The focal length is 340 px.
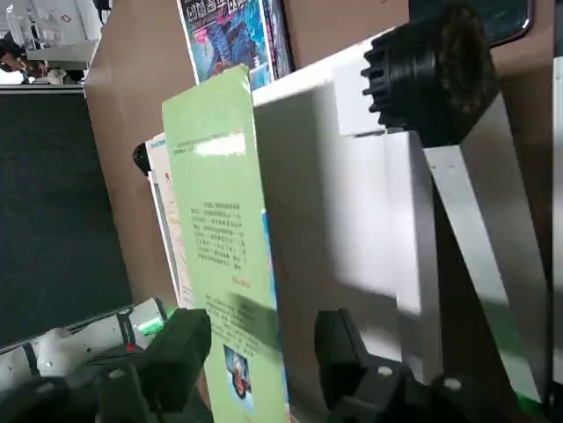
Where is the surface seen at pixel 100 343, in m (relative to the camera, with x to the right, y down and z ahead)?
(-0.624, 0.436, 1.148)

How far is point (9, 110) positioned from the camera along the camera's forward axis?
1.52 metres

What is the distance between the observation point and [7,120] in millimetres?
1524

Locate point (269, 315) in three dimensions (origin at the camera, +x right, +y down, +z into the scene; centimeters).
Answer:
(-0.7, 4.9, 16.4)

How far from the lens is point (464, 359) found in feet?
0.90

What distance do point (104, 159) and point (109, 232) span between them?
1.283 feet

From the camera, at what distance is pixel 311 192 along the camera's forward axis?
20.8 centimetres

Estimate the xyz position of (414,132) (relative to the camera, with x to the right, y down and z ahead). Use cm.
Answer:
(5.2, -3.3, 13.4)

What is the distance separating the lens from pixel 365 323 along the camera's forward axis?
0.638ft

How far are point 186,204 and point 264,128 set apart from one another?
0.07m

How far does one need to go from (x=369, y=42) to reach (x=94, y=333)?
51.61 inches

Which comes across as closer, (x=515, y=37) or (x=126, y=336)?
(x=515, y=37)

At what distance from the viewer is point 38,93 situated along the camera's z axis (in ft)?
5.16

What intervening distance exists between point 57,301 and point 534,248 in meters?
2.01

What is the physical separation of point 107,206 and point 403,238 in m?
1.89

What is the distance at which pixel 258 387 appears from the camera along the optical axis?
185 mm

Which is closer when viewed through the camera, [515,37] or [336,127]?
[336,127]

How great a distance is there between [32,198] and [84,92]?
22.50 inches

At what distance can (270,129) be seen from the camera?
228 millimetres

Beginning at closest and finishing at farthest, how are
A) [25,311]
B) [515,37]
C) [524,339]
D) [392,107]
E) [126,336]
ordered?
1. [392,107]
2. [524,339]
3. [515,37]
4. [126,336]
5. [25,311]

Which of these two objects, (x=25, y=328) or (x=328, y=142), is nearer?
(x=328, y=142)

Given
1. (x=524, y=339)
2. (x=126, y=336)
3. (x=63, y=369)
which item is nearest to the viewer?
(x=524, y=339)

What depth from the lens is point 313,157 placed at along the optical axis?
19.8 cm
